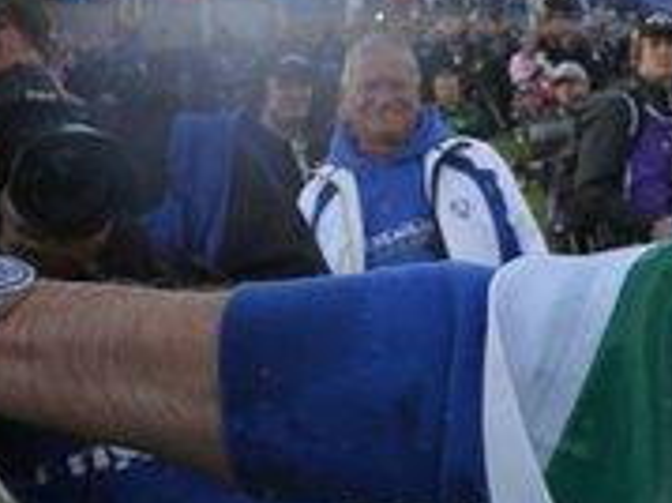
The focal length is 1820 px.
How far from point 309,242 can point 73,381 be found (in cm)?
188

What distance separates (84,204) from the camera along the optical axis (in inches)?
94.8

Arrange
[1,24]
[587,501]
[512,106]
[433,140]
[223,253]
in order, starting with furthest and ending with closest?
1. [512,106]
2. [433,140]
3. [223,253]
4. [1,24]
5. [587,501]

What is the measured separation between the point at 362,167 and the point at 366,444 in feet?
17.0

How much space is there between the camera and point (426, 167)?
258 inches

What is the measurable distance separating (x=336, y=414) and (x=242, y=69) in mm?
24896

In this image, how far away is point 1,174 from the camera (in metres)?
2.58

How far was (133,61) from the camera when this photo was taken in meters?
23.0

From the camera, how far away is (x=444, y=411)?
1.54 metres

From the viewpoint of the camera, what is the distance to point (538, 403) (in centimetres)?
149

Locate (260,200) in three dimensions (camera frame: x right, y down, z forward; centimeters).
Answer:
(-14, -9, 335)

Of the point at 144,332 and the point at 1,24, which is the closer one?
the point at 144,332

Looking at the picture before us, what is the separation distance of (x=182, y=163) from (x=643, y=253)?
6.08ft

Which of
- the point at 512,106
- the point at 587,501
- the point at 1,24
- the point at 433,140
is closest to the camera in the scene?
the point at 587,501

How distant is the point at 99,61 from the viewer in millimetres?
20459

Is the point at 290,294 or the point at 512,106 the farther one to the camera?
the point at 512,106

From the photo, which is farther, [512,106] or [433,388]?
[512,106]

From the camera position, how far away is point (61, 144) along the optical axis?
2.41m

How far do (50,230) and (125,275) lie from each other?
50cm

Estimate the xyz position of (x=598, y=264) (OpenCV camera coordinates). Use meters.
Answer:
(0.22, 0.01, 1.55)

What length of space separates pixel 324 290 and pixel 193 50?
84.9ft

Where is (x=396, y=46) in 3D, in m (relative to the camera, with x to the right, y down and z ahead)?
(0.23, -0.80, 7.11)

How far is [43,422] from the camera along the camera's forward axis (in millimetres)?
1608
